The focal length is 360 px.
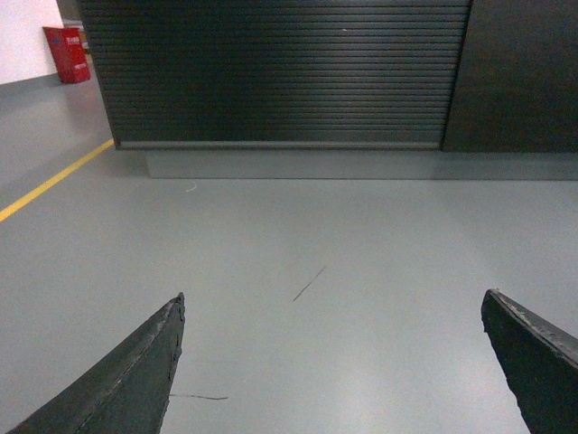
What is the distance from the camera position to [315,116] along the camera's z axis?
4.593 ft

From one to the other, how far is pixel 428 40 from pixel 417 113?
0.823 ft

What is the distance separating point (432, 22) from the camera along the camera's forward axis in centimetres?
122.9

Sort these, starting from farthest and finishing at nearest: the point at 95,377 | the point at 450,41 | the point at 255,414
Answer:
the point at 450,41 > the point at 255,414 > the point at 95,377

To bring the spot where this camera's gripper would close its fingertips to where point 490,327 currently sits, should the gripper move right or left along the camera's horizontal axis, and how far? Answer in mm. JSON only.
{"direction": "right", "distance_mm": 40}

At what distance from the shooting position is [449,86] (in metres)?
1.326

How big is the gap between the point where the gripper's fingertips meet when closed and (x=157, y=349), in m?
0.045

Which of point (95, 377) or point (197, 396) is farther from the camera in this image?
point (197, 396)

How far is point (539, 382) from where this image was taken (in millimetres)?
77

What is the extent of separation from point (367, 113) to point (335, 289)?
29.42 inches

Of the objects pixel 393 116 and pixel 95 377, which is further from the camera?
pixel 393 116

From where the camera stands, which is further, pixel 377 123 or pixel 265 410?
pixel 377 123

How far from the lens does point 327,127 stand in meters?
1.418

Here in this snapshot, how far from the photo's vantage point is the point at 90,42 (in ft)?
4.221

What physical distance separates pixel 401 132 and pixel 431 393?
1.001 meters

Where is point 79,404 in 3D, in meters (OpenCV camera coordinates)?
(-0.039, 0.032, 0.065)

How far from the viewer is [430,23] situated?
1.231 meters

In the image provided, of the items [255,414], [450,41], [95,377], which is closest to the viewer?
[95,377]

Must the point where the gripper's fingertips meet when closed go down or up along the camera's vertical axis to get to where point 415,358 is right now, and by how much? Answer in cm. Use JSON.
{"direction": "down", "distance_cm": 26.7}

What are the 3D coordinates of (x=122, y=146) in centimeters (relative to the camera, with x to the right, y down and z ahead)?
(-71.9, -32.6, 148.8)

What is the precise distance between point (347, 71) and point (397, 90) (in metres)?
0.202

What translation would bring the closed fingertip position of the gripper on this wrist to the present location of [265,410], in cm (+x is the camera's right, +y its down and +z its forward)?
(-6.9, 33.0, 58.2)

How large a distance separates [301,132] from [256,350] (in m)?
0.907

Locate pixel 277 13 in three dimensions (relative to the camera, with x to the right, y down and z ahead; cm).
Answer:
(-6.4, -72.5, 123.2)

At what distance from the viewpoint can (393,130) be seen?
55.76 inches

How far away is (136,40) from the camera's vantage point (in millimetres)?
1291

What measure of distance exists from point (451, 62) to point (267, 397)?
124.4 cm
